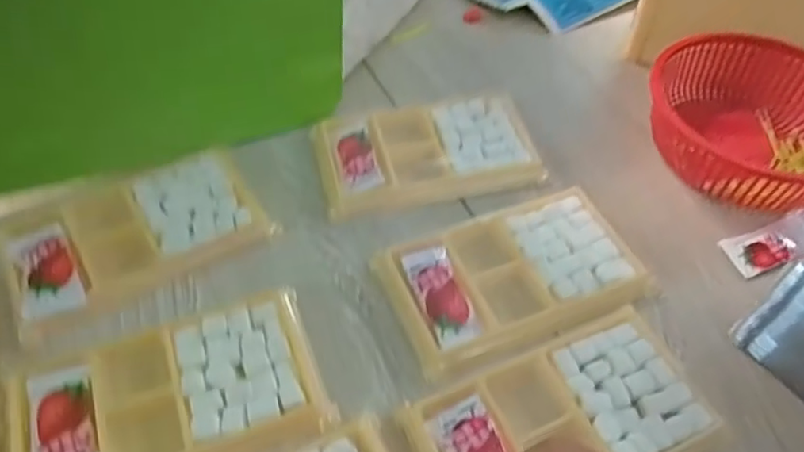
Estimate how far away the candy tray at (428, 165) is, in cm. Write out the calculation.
Endpoints: (319, 171), (528, 135)
Real span ≈ 13.4 cm
Span in pixels = √((528 - 319)² + (171 - 135)²) = 212 px
Focal length ≈ 630 px
Distance = focal length · real span / span in pixels = 630 · 13.4 / 212 = 39.8 cm
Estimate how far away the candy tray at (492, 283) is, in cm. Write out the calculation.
Endpoints: (400, 324), (622, 238)
Real span ≈ 12.9 cm
Span in pixels = √((622 - 400)² + (324 - 238)²) = 238 px
Distance = focal length · real span / span in pixels = 630 · 12.9 / 238 = 34.1 cm
